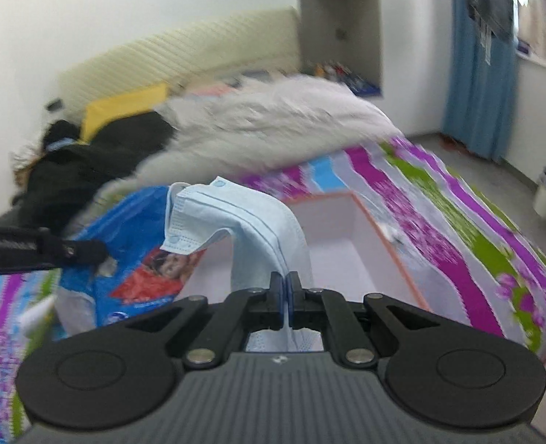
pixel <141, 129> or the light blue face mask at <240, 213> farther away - pixel <141, 129>
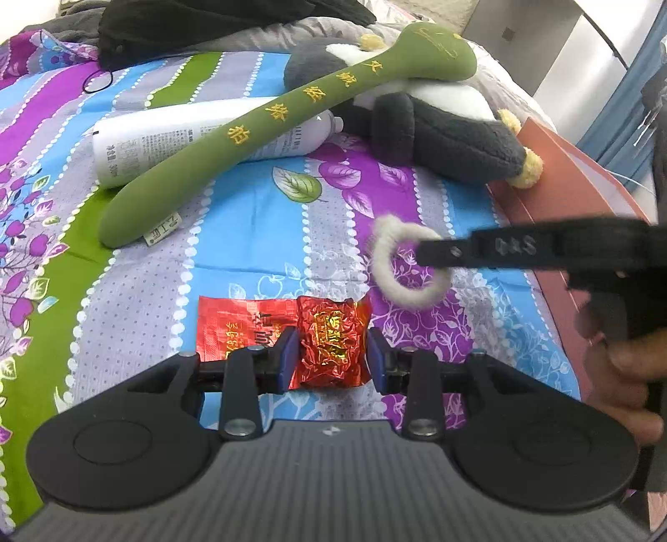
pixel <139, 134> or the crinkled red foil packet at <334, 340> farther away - pixel <139, 134>
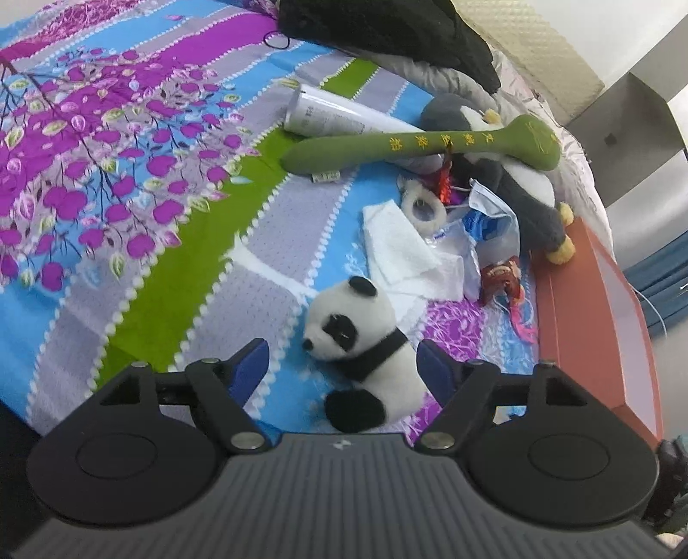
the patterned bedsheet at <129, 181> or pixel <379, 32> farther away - pixel <379, 32>
